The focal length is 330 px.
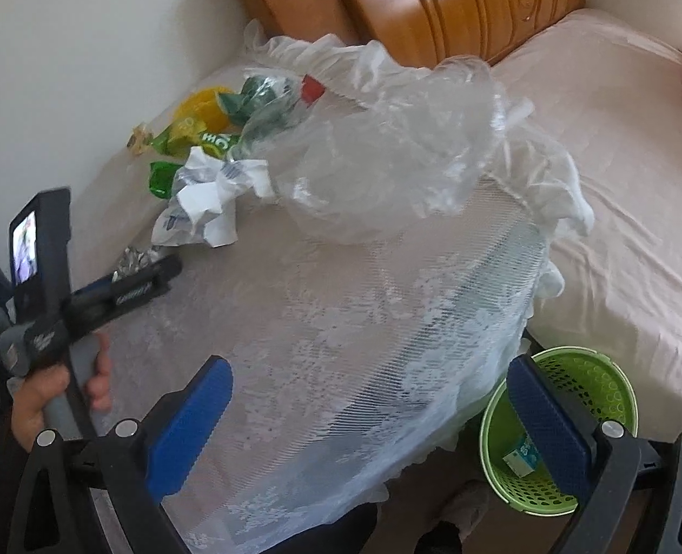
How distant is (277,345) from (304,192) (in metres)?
0.12

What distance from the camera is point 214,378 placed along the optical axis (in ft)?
0.35

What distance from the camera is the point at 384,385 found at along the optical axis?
21.2 centimetres

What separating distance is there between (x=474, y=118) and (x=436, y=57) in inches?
21.54

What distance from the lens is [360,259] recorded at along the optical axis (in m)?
0.25

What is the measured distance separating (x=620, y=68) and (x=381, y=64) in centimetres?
97.0

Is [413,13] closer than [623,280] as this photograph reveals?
No

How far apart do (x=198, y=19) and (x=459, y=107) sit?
0.52 metres

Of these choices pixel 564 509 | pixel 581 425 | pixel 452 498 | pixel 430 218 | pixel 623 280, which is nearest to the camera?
pixel 581 425

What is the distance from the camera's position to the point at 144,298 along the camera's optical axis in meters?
0.22

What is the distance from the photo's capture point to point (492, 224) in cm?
22.8

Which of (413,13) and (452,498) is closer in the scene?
(413,13)

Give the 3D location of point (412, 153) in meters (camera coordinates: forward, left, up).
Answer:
(0.230, -0.052, 0.091)

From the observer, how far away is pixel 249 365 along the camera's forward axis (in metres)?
0.24

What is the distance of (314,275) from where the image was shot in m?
0.25

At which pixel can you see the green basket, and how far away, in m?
(602,385), 0.404 m

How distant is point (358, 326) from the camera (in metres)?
0.23

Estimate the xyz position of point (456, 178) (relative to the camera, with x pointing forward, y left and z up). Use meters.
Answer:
(0.199, -0.074, 0.063)
